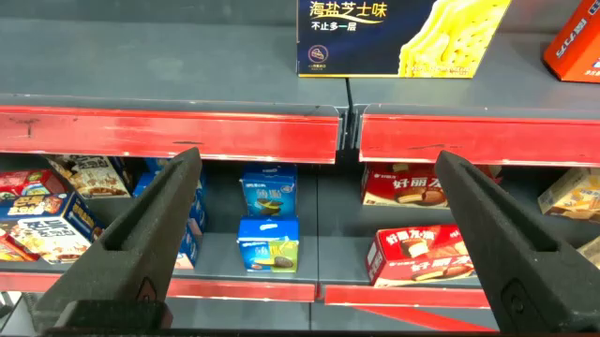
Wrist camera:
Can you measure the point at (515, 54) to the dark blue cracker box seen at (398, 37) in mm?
about 129 mm
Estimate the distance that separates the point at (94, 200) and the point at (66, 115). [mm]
about 450 mm
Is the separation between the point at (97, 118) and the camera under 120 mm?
no
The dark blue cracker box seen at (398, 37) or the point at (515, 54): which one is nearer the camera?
the dark blue cracker box seen at (398, 37)
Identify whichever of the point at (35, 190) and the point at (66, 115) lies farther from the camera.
the point at (35, 190)
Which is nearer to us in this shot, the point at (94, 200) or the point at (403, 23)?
the point at (403, 23)
